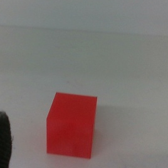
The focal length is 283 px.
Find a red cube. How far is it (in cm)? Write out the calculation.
Position in the image: (72, 124)
Endpoints: (66, 155), (73, 94)
Size in the image = √((73 − 66)² + (155 − 94)²) = 61 px
True size ≈ 6.9 cm
Depth = focal length × true size / size in the image = 283 × 6.9 / 61 = 32.0 cm
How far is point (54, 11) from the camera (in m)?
0.641
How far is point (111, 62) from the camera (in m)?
0.524
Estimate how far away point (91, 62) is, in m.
0.519
